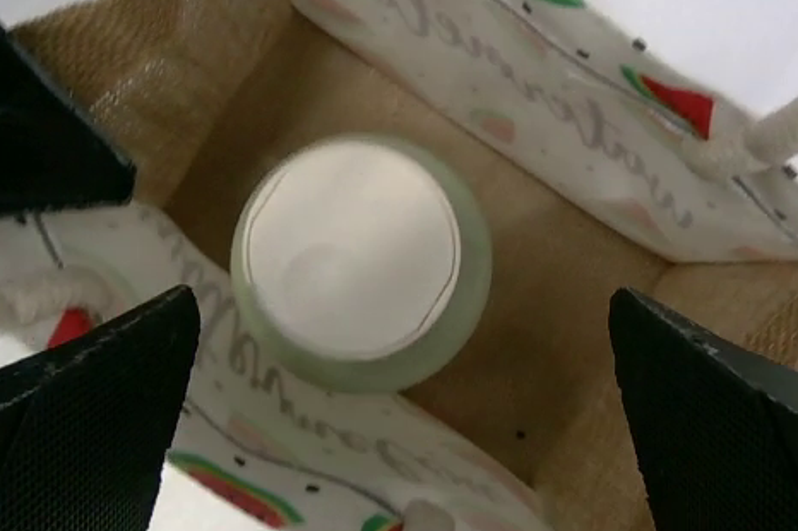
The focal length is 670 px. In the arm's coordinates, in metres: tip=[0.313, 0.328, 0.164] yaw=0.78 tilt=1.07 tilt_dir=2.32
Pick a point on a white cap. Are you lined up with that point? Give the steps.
White cap: pixel (351, 242)
Spot straight below the gripper: (401, 297)
Error right in the picture ≈ -0.011 m
Error up in the picture ≈ 0.011 m
Picture right, in the arm's axes = (cos(yaw), sin(yaw)) = (cos(0.78), sin(0.78)) = (0.711, 0.703)
Picture up, in the arm's axes = (-sin(yaw), cos(yaw)) = (-0.703, 0.711)
Move = error right × picture right + error up × picture up = -0.011 × (0.711, 0.703) + 0.011 × (-0.703, 0.711) = (-0.016, 0.000) m
New position = tip + move = (0.313, 0.328) + (-0.016, 0.000) = (0.297, 0.328) m
Length of the move = √((-0.016)² + 0.000²) = 0.016 m
Lined up (within 0.02 m)? 0.016 < 0.02, so yes
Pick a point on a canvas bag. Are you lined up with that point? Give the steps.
Canvas bag: pixel (190, 59)
Spot straight below the gripper: (401, 297)
Error right in the picture ≈ -0.060 m
Error up in the picture ≈ 0.070 m
Picture right, in the arm's axes = (cos(yaw), sin(yaw)) = (cos(0.78), sin(0.78)) = (0.711, 0.703)
Picture up, in the arm's axes = (-sin(yaw), cos(yaw)) = (-0.703, 0.711)
Move = error right × picture right + error up × picture up = -0.060 × (0.711, 0.703) + 0.070 × (-0.703, 0.711) = (-0.092, 0.008) m
New position = tip + move = (0.313, 0.328) + (-0.092, 0.008) = (0.221, 0.336) m
Length of the move = √((-0.092)² + 0.008²) = 0.092 m
Lined up (within 0.02 m)? 0.092 ≥ 0.02, so no
